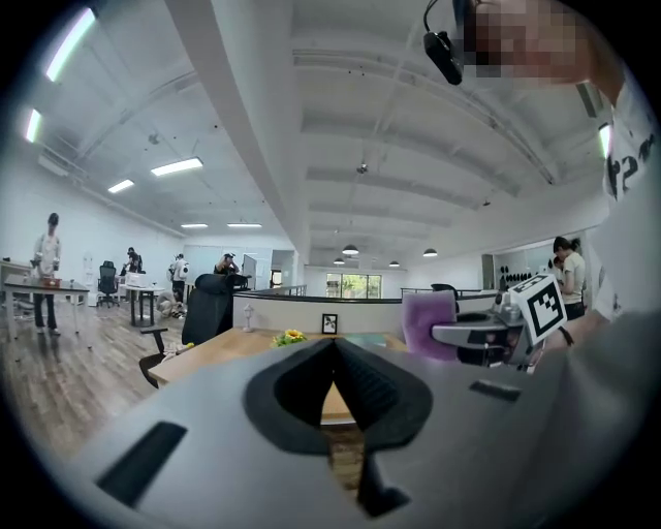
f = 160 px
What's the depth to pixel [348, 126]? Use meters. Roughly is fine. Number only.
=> 2.1
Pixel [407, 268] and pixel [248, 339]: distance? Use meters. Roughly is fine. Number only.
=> 6.4
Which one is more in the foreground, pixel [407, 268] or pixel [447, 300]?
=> pixel [447, 300]
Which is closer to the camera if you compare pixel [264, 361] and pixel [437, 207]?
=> pixel [264, 361]
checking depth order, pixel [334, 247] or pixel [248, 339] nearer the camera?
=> pixel [248, 339]
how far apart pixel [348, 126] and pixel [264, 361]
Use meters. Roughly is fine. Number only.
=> 3.0
